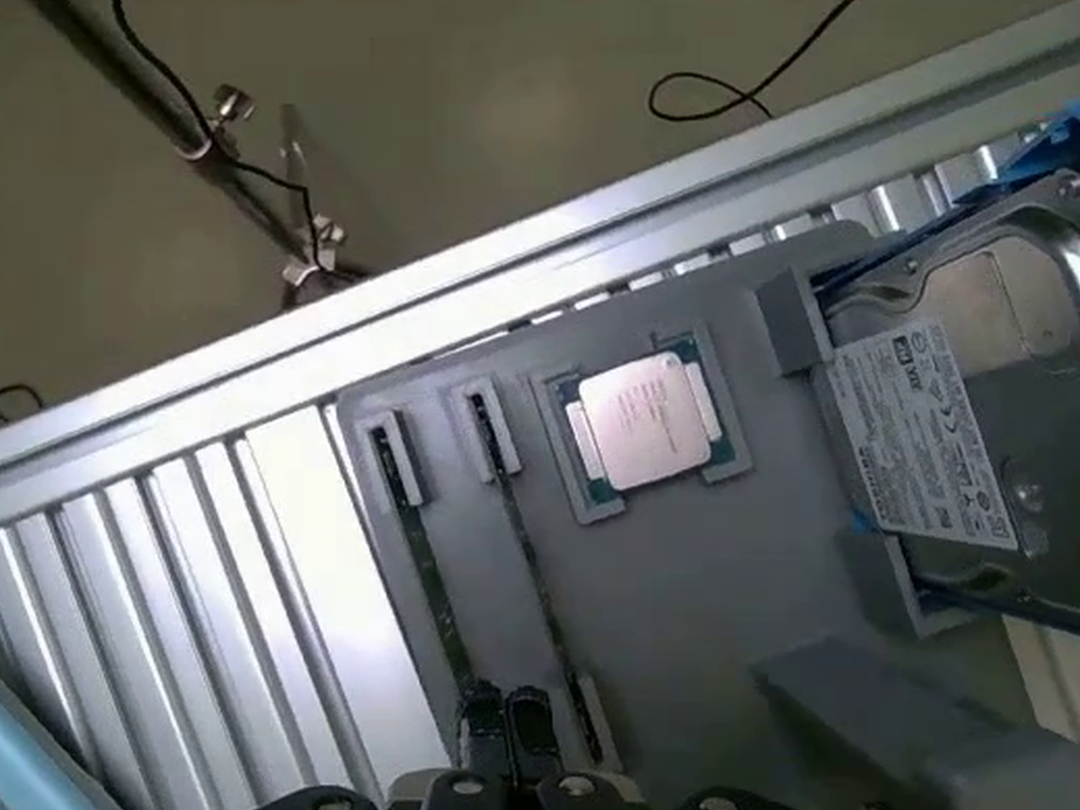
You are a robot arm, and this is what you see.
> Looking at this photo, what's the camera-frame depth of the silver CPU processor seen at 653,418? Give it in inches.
11.3 in
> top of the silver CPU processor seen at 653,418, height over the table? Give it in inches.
0.6 in
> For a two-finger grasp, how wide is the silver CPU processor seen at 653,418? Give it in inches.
1.9 in
